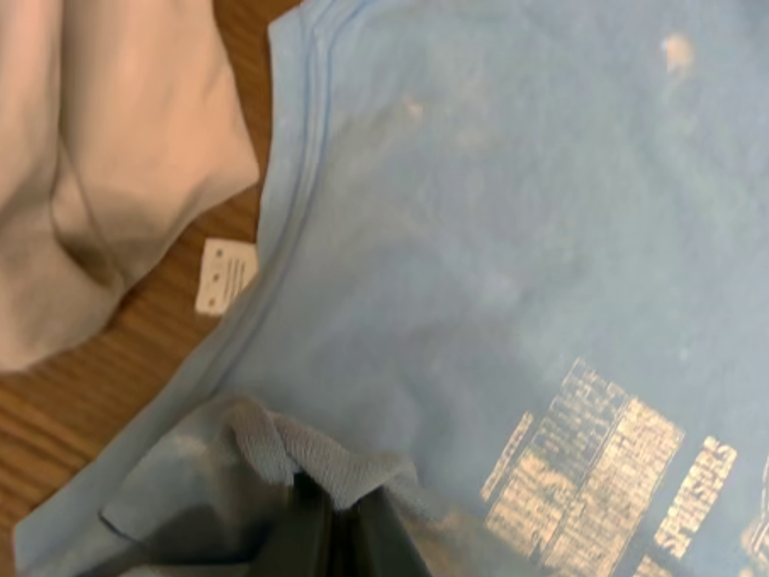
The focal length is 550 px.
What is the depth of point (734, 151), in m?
0.214
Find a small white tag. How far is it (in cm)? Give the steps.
Position in the image: (230, 257)
Edge pixels: (222, 315), (233, 241)
Apparent size = √((233 − 222)² + (315 − 241)²) = 75 px
Physical size ≈ 2.7 cm
Depth = focal length × physical size ÷ apparent size = 550 × 2.7 ÷ 75 = 19.8 cm
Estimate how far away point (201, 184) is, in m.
0.178
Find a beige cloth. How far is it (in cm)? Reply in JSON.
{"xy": [87, 145], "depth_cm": 15.8}
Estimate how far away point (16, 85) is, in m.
0.128
